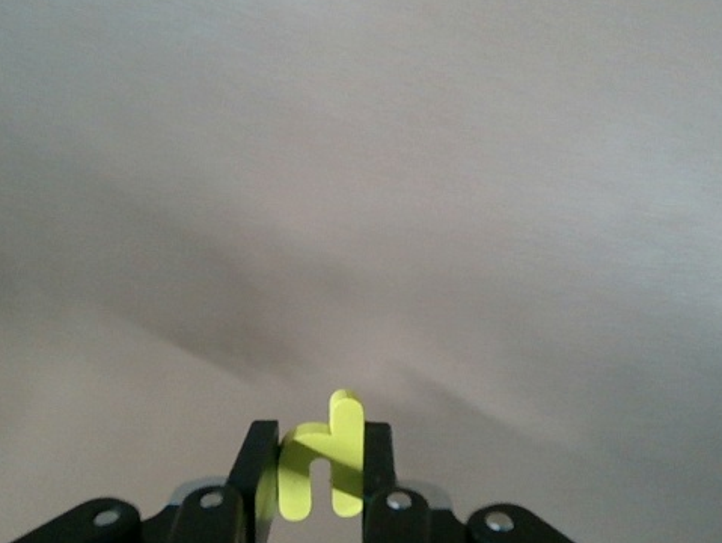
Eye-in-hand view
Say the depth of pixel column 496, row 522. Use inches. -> 4.3 in.
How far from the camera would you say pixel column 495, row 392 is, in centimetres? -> 22.2 cm.
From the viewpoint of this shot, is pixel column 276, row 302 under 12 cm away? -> No.
